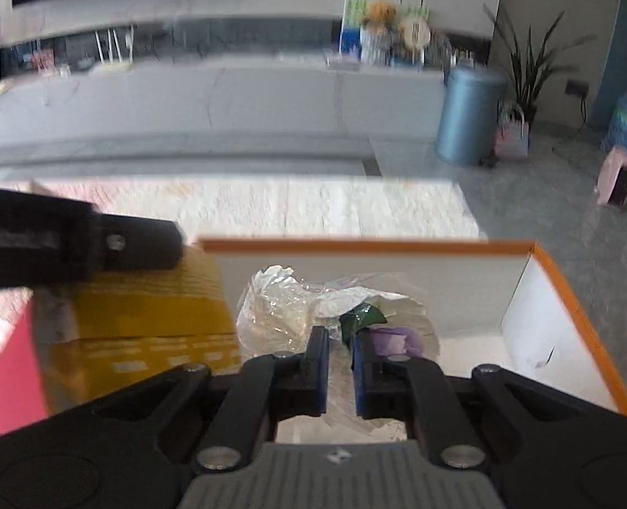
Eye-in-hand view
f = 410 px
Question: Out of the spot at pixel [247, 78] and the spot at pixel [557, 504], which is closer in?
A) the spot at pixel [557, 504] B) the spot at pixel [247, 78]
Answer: A)

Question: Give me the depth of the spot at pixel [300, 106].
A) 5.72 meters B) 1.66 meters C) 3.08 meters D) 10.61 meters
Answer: B)

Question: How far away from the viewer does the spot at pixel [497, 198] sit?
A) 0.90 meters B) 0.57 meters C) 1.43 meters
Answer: C)

